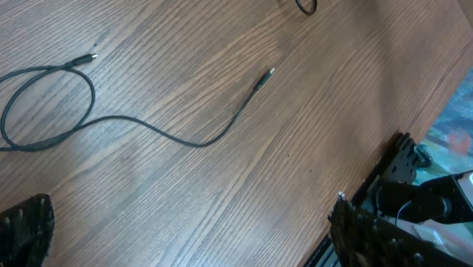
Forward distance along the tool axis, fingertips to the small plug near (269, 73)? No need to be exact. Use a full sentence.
Along the tool axis, the small plug near (269, 73) sits beyond the tool tip by 15 in.
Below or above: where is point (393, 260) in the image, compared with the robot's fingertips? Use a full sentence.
In the image, point (393, 260) is below the robot's fingertips.
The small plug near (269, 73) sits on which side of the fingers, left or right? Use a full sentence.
Aligning the TCP with the small plug near (269, 73) requires a shift to the right.
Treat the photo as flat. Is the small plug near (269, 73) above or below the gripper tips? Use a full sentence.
The small plug near (269, 73) appears above the gripper tips in the photo.
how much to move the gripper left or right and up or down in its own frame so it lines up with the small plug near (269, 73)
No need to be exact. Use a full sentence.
In the end effector's frame, pointing the fingers straight at the small plug near (269, 73) calls for a shift of 5 in right and 3 in down.
